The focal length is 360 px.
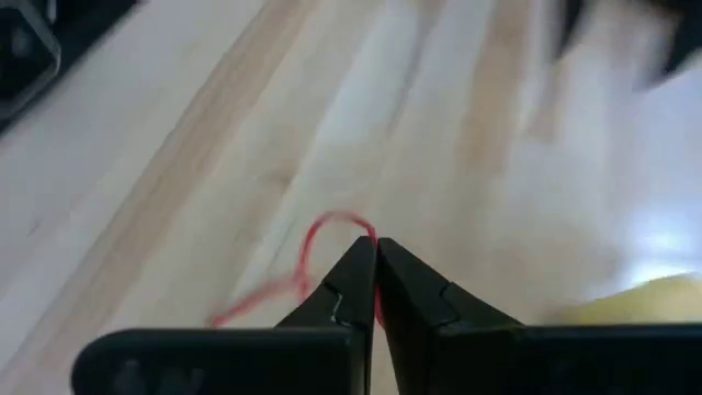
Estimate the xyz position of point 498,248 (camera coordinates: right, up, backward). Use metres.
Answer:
(0.095, -0.033, -0.228)

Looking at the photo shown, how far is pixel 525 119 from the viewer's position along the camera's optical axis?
0.912ft

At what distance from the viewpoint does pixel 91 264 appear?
164mm

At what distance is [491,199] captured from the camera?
0.240 meters

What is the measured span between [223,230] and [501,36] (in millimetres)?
280

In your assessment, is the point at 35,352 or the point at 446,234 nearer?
the point at 35,352

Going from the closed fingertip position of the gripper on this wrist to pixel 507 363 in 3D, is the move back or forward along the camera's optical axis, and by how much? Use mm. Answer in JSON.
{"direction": "back", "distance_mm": 67}

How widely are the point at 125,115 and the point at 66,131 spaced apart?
0.093 ft

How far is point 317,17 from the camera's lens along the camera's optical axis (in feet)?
0.846

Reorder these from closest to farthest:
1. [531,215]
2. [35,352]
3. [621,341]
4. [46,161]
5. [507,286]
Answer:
1. [621,341]
2. [35,352]
3. [46,161]
4. [507,286]
5. [531,215]

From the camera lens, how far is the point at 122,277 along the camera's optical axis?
166mm

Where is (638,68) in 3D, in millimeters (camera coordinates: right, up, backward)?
(285, 126, -348)

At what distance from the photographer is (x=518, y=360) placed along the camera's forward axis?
1.56 inches

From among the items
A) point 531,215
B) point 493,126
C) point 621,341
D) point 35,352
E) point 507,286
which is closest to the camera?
point 621,341

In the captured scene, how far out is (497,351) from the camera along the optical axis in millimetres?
44

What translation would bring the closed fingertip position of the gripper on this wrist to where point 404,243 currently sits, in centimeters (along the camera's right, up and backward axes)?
(2.2, -0.9, -10.2)

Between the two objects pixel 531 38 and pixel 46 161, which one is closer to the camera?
pixel 46 161

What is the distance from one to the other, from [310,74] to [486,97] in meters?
0.137

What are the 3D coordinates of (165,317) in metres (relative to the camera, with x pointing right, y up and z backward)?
(-0.086, -0.056, -0.165)

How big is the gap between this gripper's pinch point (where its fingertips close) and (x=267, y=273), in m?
0.094

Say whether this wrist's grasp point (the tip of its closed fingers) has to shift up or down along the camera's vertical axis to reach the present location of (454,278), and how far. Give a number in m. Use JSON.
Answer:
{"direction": "down", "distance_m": 0.030}

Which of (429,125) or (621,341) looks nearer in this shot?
(621,341)

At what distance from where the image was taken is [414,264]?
0.287 ft

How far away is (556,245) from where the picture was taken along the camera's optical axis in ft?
0.792

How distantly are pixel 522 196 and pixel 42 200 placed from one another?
0.915 feet

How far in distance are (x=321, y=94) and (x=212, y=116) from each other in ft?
0.230

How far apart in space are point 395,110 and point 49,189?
200 mm
